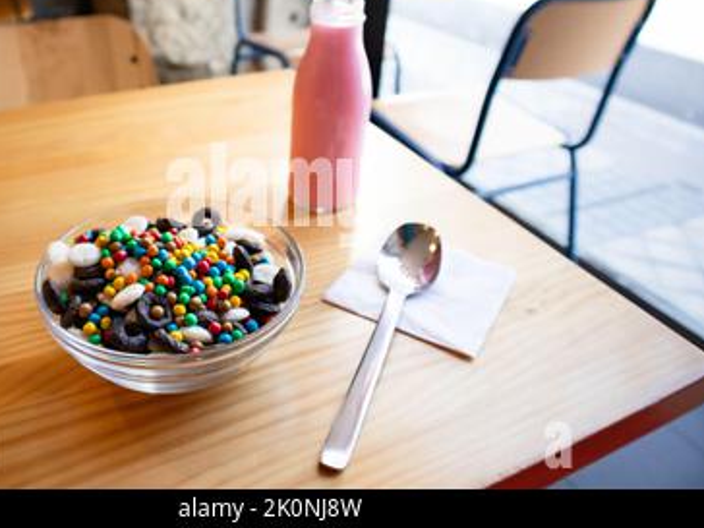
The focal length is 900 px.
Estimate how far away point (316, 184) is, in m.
0.742
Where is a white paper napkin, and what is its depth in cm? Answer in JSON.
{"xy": [438, 304], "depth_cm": 64.3}
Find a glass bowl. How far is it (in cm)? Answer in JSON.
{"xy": [178, 364], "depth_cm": 53.1}
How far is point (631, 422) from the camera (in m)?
0.559
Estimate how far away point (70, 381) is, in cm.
57.7
